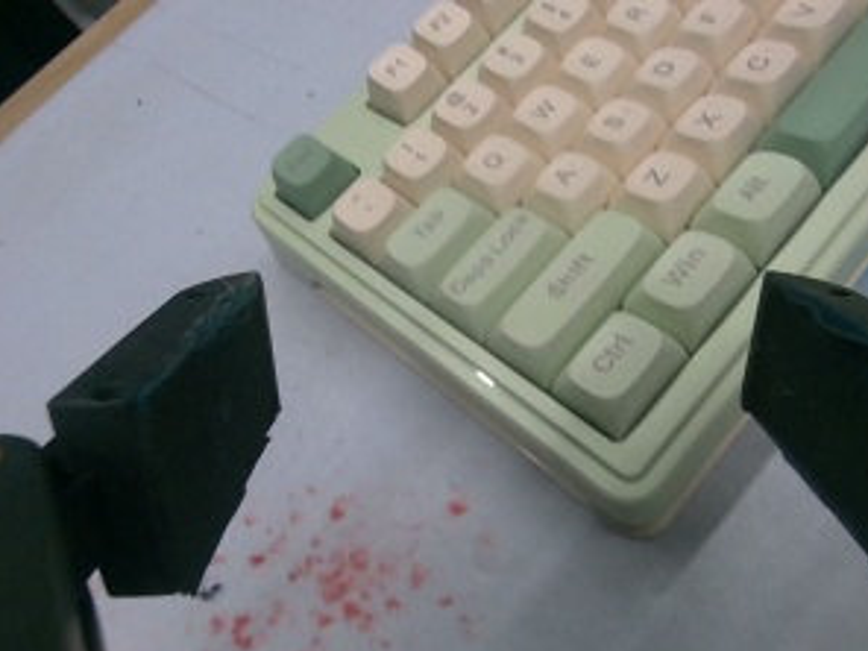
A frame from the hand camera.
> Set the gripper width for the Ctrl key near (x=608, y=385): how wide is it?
0.021 meters
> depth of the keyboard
0.148 meters
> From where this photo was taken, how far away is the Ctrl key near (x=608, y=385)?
0.121 meters
